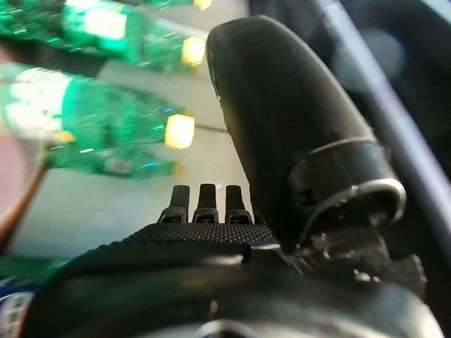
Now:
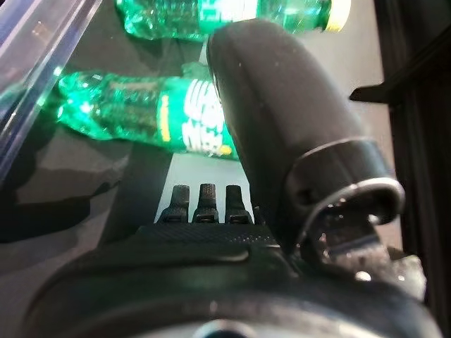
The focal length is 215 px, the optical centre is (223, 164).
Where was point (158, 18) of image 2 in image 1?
[26, 20]
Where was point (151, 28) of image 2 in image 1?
[16, 27]
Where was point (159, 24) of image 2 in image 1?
[27, 26]
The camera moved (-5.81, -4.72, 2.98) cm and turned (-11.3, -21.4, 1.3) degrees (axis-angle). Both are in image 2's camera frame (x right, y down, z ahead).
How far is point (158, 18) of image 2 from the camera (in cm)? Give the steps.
In image 1: (26, 20)
Lens distortion: too large to triangulate
Depth by eye ≈ 22.8 cm
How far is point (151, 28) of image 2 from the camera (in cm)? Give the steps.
In image 1: (16, 27)
Lens distortion: too large to triangulate
Depth by eye ≈ 23.8 cm
